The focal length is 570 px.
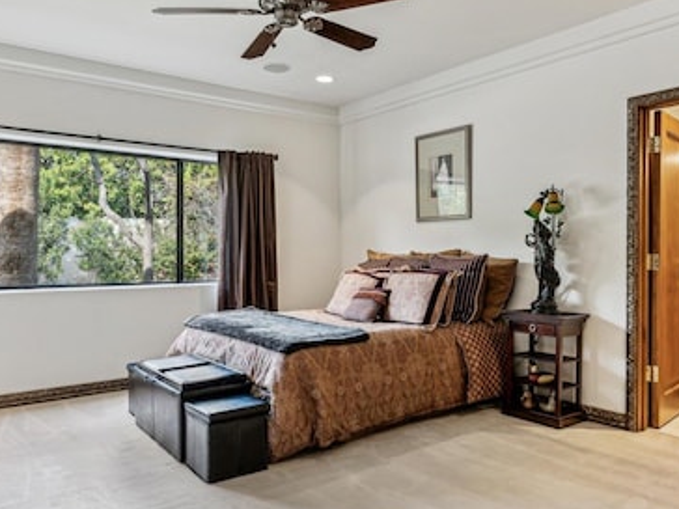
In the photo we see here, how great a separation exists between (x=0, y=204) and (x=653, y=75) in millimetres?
4767

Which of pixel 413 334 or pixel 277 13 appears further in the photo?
pixel 413 334

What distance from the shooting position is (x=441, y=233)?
5.09 meters

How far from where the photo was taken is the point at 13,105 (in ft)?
14.5

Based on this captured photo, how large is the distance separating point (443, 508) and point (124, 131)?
397 cm

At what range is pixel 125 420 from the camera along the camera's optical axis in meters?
3.96

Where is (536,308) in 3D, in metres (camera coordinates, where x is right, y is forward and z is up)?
(1.39, 4.02, -0.39)

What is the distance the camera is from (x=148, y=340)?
5034 mm

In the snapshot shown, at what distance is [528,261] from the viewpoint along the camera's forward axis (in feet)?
14.4

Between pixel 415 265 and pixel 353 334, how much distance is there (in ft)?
4.58

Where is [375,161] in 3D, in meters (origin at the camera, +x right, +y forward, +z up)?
(0.37, 5.83, 0.94)

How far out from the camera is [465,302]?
4.23 m

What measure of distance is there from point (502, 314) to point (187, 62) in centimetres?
319

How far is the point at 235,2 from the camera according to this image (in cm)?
359

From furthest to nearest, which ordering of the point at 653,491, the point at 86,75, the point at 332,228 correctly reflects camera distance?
the point at 332,228 → the point at 86,75 → the point at 653,491

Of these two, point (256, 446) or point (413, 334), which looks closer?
point (256, 446)

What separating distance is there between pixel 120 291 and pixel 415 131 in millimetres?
3001

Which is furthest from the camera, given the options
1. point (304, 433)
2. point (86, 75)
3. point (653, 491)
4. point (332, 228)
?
point (332, 228)

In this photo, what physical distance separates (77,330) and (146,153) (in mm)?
1648

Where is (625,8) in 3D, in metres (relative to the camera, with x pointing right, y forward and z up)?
(1.82, 3.67, 1.56)

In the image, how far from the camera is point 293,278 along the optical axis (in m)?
5.93

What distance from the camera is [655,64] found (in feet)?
11.8
